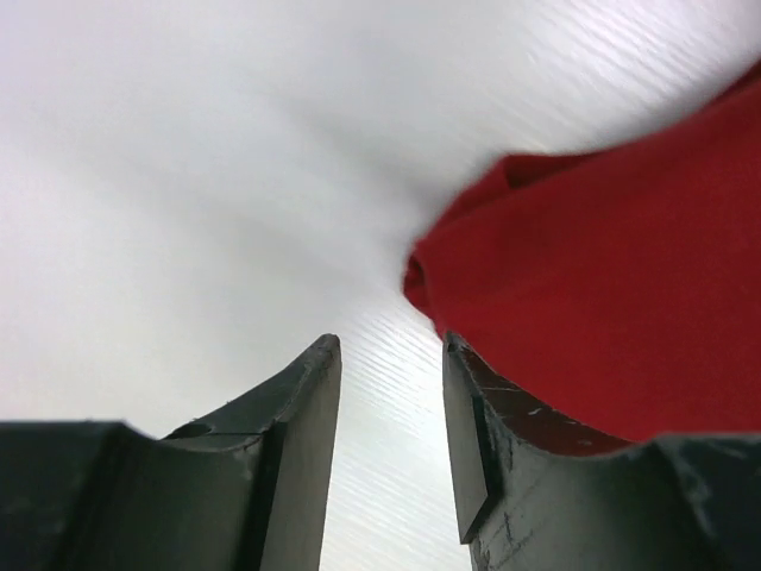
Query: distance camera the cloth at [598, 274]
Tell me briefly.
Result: That's 19.4 cm.
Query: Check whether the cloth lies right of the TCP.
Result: Yes
